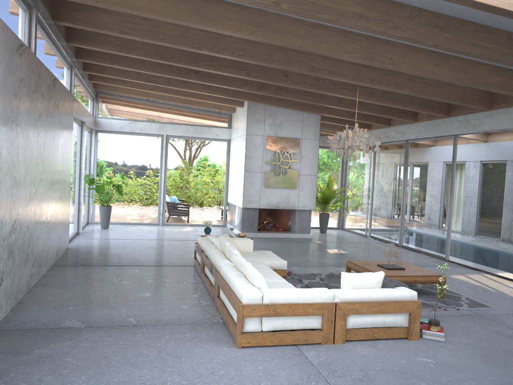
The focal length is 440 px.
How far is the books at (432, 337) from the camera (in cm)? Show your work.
Opposite edges: (422, 336), (444, 339)
Actual size ≈ 24.8 cm
Size in the image = √((444 - 422)² + (339 - 336)²) = 22 px
Depth = focal length × actual size / size in the image = 440 × 24.8 / 22 = 496.0 cm
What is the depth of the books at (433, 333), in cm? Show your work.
Opposite edges: (422, 333), (444, 331)
Actual size ≈ 23.9 cm
Size in the image = √((444 - 422)² + (333 - 331)²) = 22 px
Depth = focal length × actual size / size in the image = 440 × 23.9 / 22 = 478.0 cm
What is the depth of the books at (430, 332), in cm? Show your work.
Opposite edges: (421, 328), (444, 332)
Actual size ≈ 24.6 cm
Size in the image = √((444 - 421)² + (332 - 328)²) = 23 px
Depth = focal length × actual size / size in the image = 440 × 24.6 / 23 = 470.6 cm
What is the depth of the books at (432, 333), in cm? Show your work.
Opposite edges: (422, 329), (444, 332)
Actual size ≈ 24.2 cm
Size in the image = √((444 - 422)² + (332 - 329)²) = 22 px
Depth = focal length × actual size / size in the image = 440 × 24.2 / 22 = 484.0 cm
